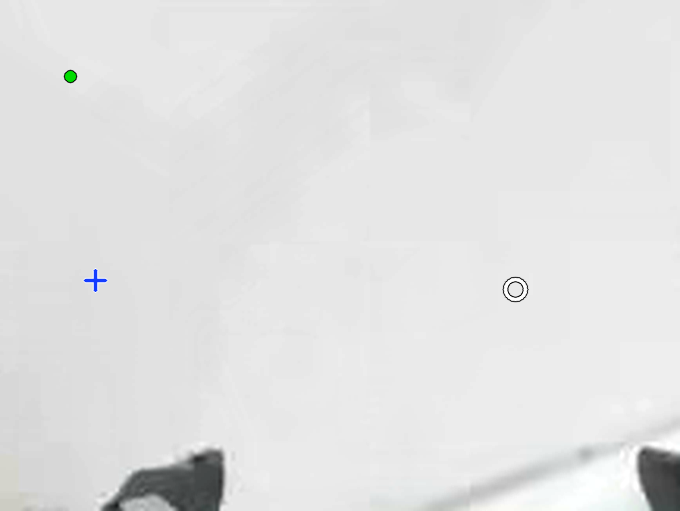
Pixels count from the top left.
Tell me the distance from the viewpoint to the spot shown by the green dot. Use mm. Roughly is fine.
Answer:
Roughly 662 mm from the viewpoint.
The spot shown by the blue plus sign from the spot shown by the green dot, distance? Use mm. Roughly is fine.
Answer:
Best guess: 133 mm.
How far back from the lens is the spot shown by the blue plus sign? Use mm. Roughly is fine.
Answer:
It's roughly 685 mm from the lens.
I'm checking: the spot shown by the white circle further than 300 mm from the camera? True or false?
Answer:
true
